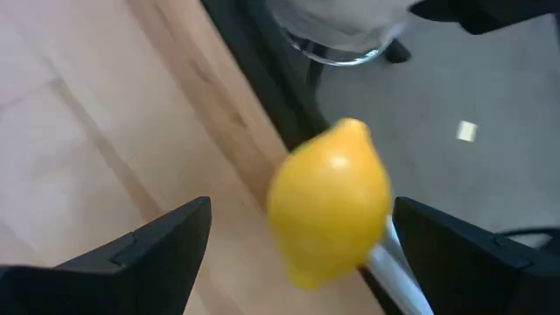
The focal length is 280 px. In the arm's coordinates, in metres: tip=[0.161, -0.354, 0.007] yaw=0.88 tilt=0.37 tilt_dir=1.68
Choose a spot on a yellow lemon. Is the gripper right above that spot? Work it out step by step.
Yellow lemon: at (328, 203)
Spot straight below the gripper: (308, 209)
Error right in the image ≈ 0.000 m
Error up in the image ≈ 0.006 m
Image right, in the arm's axes = (cos(yaw), sin(yaw)) = (cos(0.88), sin(0.88)) = (0.637, 0.771)
Image up, in the arm's axes = (-sin(yaw), cos(yaw)) = (-0.771, 0.637)
Move = error right * image right + error up * image up = 0.000 * (0.637, 0.771) + 0.006 * (-0.771, 0.637) = (-0.005, 0.004) m
Target = tip + move = (0.161, -0.354) + (-0.005, 0.004) = (0.156, -0.350) m
Distance to move = sqrt((-0.005)^2 + 0.004^2) = 0.006 m
Lined up (within 0.02 m)? 0.006 < 0.02, so yes
